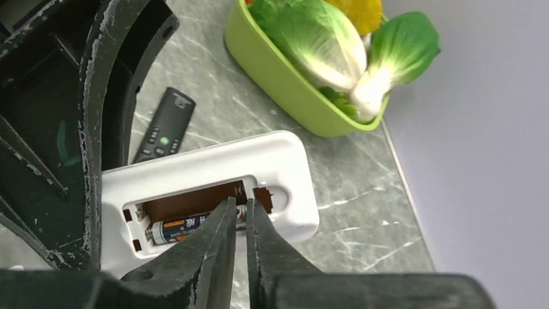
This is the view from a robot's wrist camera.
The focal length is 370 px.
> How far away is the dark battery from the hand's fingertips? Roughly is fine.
3 centimeters.
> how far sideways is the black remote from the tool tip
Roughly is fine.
Left by 9 centimeters.
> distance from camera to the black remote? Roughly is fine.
39 centimeters.
